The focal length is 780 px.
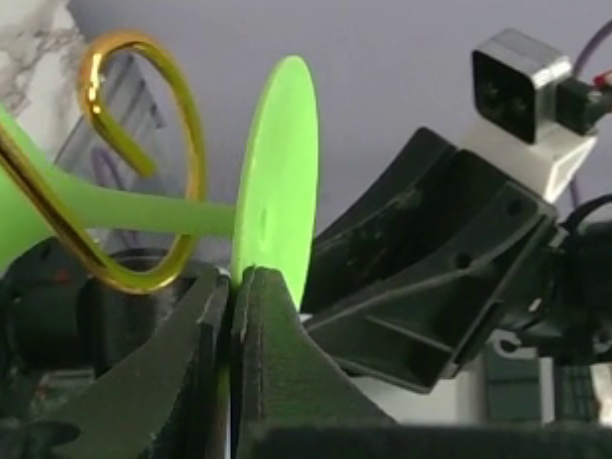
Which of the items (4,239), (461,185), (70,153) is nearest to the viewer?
(4,239)

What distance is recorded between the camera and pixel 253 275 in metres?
0.138

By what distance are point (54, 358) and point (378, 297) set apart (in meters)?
0.285

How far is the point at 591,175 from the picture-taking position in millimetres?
770

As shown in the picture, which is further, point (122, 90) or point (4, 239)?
point (122, 90)

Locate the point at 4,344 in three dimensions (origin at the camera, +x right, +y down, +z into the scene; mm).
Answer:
(-203, 77, 521)

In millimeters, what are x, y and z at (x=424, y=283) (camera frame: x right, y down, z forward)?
(49, 22, 331)

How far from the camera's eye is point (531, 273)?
36.2 cm

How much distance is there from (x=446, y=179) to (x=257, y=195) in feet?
0.754

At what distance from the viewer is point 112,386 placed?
0.090m

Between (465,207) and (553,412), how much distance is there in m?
0.375

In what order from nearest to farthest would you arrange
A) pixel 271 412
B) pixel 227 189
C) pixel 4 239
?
1. pixel 271 412
2. pixel 4 239
3. pixel 227 189

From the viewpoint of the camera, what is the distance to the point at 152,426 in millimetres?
77

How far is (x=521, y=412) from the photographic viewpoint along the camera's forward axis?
0.674 metres

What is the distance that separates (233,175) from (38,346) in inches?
13.72

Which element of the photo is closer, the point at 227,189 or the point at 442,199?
the point at 442,199

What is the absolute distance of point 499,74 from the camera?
35.4 cm

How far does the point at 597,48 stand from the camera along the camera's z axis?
0.674 metres

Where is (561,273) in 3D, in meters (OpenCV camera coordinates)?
(0.132, 0.022, 0.411)

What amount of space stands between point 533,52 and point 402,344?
0.143 meters

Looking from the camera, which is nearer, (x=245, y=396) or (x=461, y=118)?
(x=245, y=396)

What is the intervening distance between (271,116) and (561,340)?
0.334 metres

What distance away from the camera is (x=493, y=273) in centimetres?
34.7
